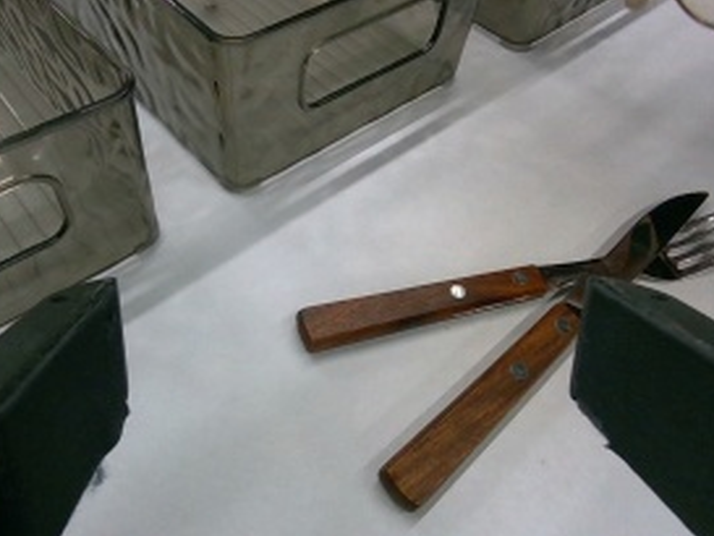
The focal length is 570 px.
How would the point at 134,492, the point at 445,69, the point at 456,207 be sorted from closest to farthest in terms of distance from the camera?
1. the point at 134,492
2. the point at 456,207
3. the point at 445,69

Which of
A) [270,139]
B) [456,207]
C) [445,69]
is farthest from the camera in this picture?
[445,69]

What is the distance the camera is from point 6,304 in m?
0.187

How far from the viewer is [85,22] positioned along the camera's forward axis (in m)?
0.275

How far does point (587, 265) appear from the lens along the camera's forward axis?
0.791 ft

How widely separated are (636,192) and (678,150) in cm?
4.5

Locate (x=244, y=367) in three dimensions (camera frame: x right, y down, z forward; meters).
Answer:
(-0.040, 0.036, 0.201)

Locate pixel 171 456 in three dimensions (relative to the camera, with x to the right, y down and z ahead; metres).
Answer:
(-0.060, 0.061, 0.179)

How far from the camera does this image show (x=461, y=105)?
0.302 metres

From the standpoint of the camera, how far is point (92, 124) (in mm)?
164

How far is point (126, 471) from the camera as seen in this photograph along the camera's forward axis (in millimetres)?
175

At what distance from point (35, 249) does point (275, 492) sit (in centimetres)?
11.3

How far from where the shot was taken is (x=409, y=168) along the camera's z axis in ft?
0.886

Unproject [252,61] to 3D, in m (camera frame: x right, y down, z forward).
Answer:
(-0.037, -0.072, 0.196)

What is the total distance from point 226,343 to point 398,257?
0.080 metres

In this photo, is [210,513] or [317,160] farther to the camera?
[317,160]

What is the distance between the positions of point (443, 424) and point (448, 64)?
0.190 m

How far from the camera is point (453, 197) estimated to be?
0.263 metres

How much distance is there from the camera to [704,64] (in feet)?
1.155

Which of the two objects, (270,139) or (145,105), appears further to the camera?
(145,105)

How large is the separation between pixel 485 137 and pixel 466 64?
0.198 feet

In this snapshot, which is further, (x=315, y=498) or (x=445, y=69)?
(x=445, y=69)

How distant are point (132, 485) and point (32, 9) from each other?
18.1cm
